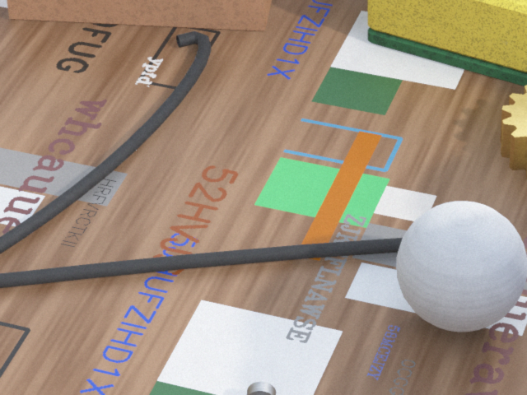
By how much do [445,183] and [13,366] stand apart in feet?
0.567

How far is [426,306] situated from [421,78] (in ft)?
0.499

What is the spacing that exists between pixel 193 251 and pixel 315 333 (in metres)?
0.060

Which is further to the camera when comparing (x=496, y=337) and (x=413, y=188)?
(x=413, y=188)

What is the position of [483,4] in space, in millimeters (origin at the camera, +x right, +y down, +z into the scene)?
(83, -73, 739)

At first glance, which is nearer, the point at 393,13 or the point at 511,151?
the point at 511,151

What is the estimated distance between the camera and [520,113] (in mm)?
716

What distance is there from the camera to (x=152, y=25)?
31.18 inches

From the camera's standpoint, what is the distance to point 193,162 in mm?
725

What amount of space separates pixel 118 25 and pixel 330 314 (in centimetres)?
19.1

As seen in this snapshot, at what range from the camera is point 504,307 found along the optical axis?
0.632 meters

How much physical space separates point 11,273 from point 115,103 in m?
0.107

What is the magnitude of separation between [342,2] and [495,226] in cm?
19.9

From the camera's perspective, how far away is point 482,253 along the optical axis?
62.4cm

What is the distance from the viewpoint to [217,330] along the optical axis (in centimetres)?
65.5

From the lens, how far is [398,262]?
2.102 ft

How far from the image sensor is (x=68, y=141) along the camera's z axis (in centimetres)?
73.7

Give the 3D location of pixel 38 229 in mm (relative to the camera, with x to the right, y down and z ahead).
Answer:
(-80, 11, 698)

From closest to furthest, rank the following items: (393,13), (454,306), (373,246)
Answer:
(454,306)
(373,246)
(393,13)

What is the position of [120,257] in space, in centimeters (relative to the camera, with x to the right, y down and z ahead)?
(-5.0, 2.1, 68.5)

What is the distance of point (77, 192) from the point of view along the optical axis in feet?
2.319

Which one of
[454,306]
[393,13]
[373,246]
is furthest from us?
[393,13]

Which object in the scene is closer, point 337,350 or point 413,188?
point 337,350
